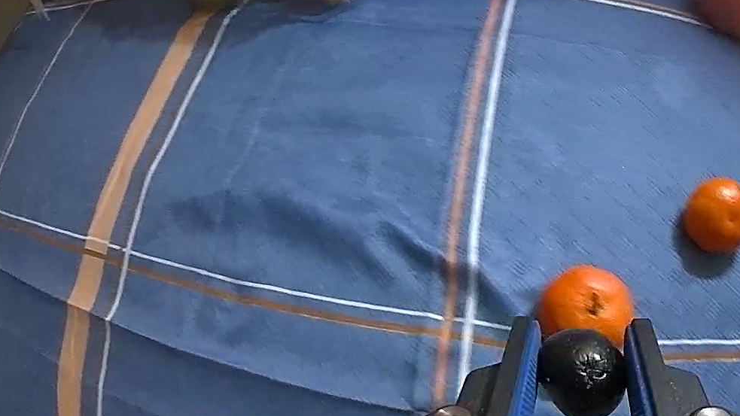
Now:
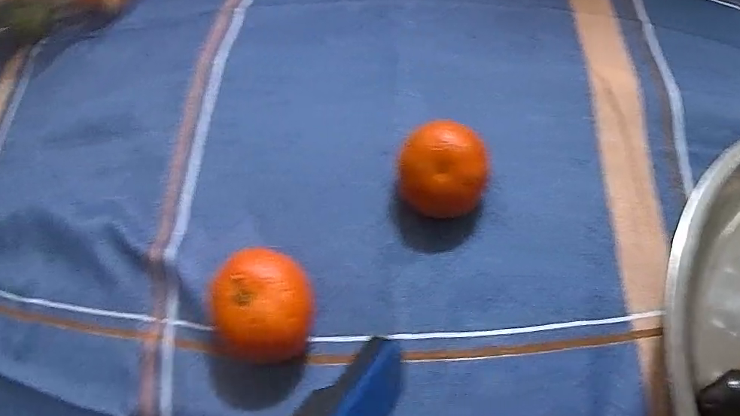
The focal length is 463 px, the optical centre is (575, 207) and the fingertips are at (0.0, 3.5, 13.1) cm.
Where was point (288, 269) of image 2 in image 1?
[618, 285]
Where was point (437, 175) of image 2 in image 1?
[728, 222]
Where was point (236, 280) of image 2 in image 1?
[587, 293]
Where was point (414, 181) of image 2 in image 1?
[709, 224]
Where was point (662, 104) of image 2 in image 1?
out of view
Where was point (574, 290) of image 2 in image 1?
out of view
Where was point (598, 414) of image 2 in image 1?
out of view
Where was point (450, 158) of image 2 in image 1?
[738, 210]
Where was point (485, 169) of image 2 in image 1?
out of view
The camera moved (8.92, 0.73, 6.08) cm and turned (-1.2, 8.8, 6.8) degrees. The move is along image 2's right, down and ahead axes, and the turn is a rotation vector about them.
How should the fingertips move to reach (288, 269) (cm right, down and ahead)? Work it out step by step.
Same point in image 1: (618, 285)
Lens distortion: too large to triangulate
Depth by eye: about 13.2 cm
Right of the camera: about -9.6 cm
Down from the camera: about 2.0 cm
Offset = (right, down, depth) - fingertips = (-9.6, 2.0, 13.2) - (0.0, 3.5, 13.1) = (-9.6, -1.5, 0.1) cm
Would the fingertips close on that exact spot? no
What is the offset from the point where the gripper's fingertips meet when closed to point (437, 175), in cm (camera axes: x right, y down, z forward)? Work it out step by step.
Same point in image 1: (728, 222)
Lens distortion: small
Without the rotation = (728, 222) rotated by (1.2, -8.8, -6.8) degrees = (653, 199)
Parallax in x = 653 - 437 = 216 px
Pixels from centre = 653 - 575 = 78 px
Depth = (focal length * move right - pixels from centre * move ahead) / parallax = (463 * 8.92 - 78 * 6.08) / 216 = (4129.96 - 474.24) / 216 = 3655.72 / 216 = 16.9 cm
Right of the camera: about -5.2 cm
Down from the camera: about -1.2 cm
Offset = (right, down, depth) - fingertips = (-5.2, -1.2, 16.9) - (0.0, 3.5, 13.1) = (-5.2, -4.7, 3.8) cm
Would the fingertips close on that exact spot? no
